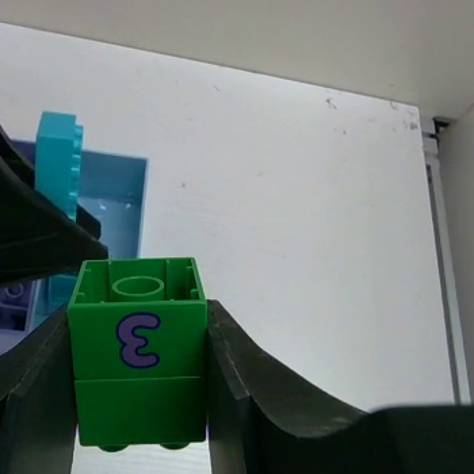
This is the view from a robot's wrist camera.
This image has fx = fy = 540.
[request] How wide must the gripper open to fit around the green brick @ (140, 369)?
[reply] 3.2 cm.
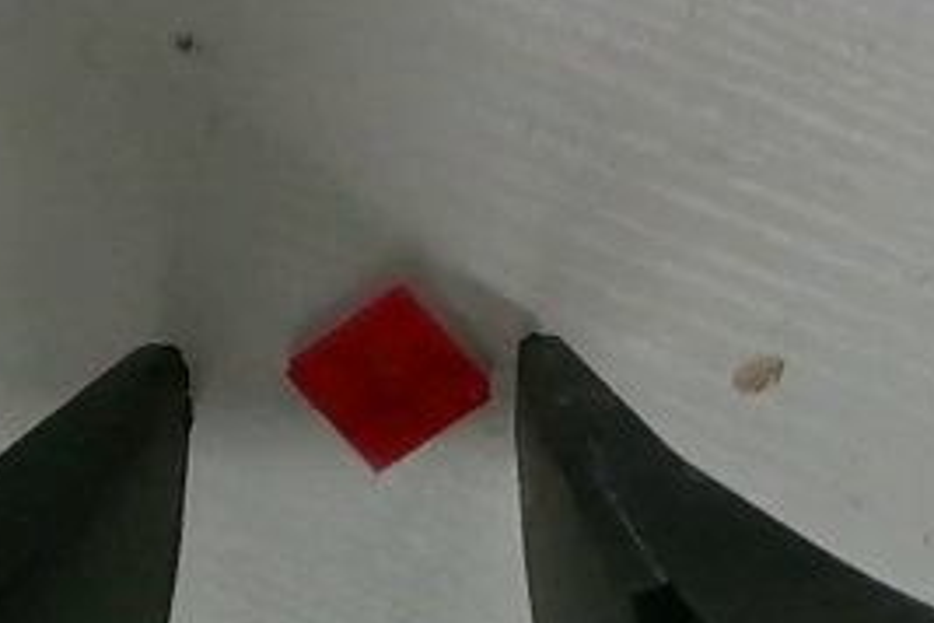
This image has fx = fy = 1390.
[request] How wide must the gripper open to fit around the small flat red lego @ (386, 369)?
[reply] 1.7 cm.
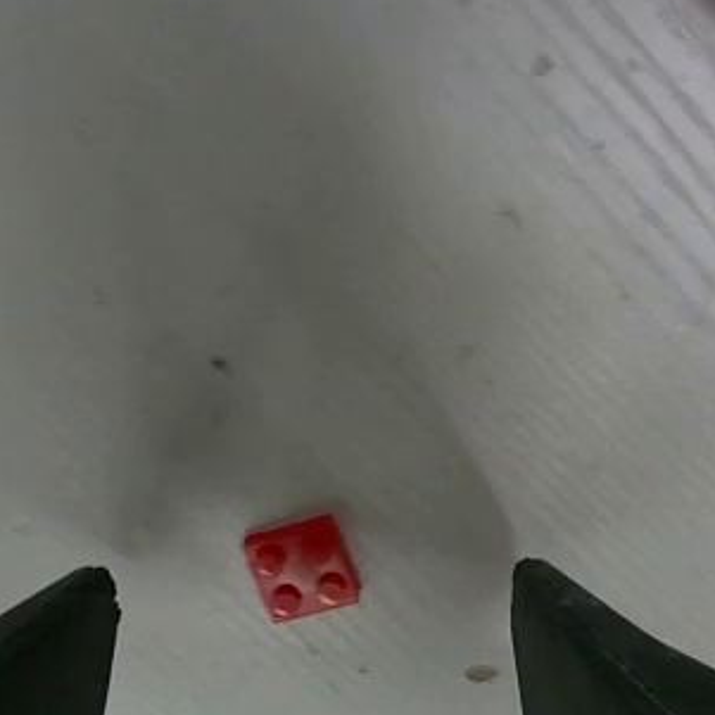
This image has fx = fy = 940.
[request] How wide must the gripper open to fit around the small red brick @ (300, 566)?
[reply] 1.6 cm.
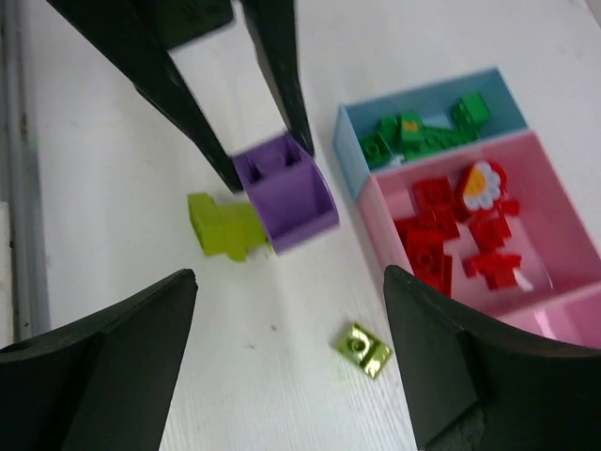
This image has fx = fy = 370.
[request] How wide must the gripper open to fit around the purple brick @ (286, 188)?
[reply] 3.1 cm.
